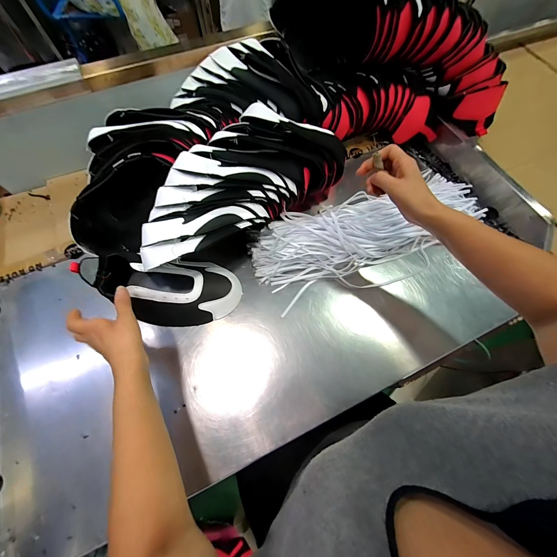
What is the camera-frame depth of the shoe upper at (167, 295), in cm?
45.8
